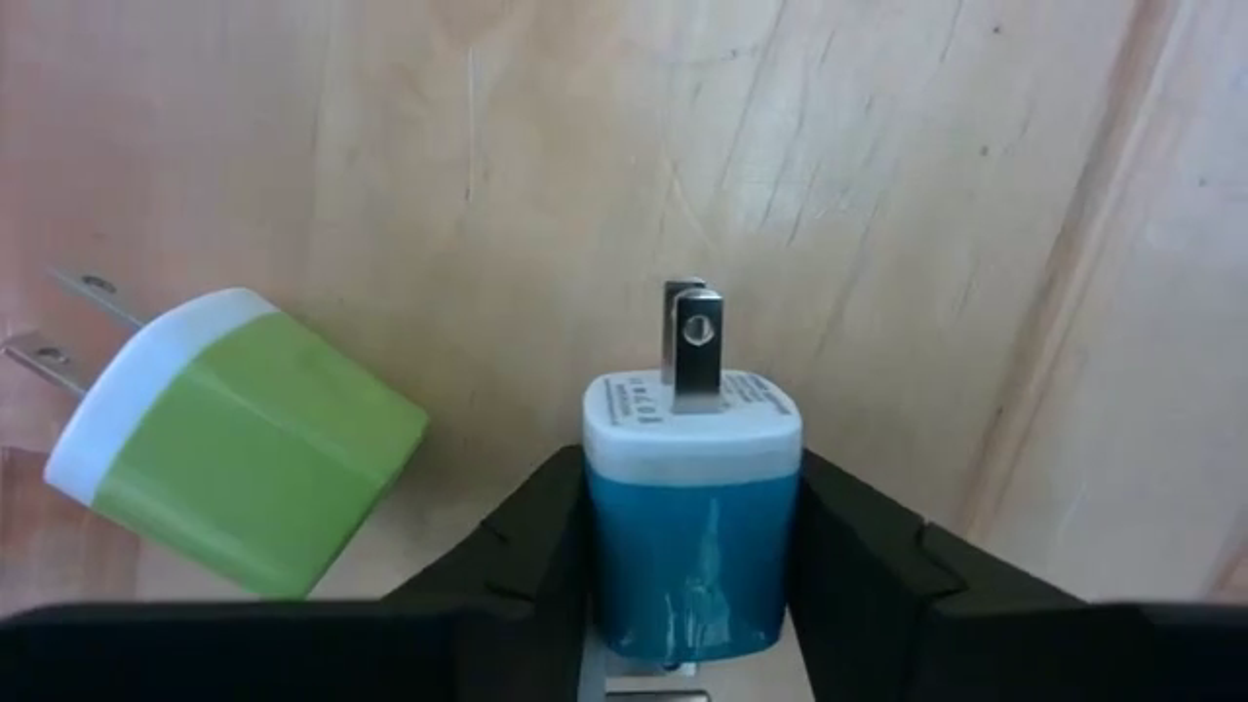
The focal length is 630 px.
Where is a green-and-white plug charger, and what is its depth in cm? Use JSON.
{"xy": [233, 439], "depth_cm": 7.3}
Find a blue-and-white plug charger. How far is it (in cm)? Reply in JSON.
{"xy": [691, 509], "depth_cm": 7.7}
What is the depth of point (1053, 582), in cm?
12.0
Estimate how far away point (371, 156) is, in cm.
9.3
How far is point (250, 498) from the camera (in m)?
0.075
